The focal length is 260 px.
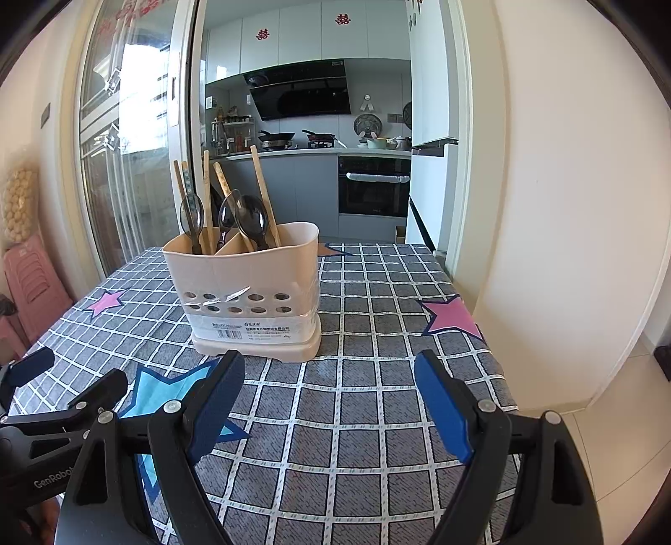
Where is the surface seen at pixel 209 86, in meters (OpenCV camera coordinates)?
(-1.155, -1.933, 1.730)

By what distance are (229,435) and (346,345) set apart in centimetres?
16.3

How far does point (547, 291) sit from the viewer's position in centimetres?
29.1

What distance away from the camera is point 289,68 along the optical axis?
1.571 m

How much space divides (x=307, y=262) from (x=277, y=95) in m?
2.458

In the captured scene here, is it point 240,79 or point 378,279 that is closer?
point 378,279

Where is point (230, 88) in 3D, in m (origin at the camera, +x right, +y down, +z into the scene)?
(-0.979, -1.979, 1.870)

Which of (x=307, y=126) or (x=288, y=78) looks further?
(x=307, y=126)

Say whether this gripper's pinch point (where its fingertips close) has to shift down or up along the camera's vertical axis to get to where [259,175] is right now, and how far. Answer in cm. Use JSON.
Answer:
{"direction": "up", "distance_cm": 16.6}

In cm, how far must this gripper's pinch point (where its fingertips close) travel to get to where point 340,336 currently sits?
17.9

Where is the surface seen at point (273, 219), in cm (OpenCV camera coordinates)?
(-6.0, -7.4, 26.9)

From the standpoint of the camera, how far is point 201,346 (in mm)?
270

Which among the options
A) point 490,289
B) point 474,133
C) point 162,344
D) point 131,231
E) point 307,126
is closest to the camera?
point 162,344

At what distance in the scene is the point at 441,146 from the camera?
527 millimetres

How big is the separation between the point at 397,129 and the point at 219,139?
1.675m

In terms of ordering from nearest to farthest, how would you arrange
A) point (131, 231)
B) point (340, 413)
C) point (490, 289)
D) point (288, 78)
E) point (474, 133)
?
point (340, 413) < point (474, 133) < point (490, 289) < point (131, 231) < point (288, 78)

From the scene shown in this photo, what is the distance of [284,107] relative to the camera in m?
1.964

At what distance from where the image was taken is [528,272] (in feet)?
1.108

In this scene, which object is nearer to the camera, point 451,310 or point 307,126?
point 451,310

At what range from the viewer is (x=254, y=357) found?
10.87 inches

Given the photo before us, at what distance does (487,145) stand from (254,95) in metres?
2.434

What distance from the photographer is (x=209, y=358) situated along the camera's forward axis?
27.1 centimetres

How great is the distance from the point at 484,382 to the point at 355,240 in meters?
1.885

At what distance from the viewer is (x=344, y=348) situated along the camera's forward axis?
0.940ft

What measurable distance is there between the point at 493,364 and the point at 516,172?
330 millimetres

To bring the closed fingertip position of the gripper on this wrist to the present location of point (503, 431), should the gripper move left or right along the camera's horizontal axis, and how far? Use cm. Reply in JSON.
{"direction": "right", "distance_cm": 4.8}

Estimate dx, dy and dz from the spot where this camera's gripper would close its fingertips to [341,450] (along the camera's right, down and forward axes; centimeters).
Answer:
(0.9, 9.7, 5.1)
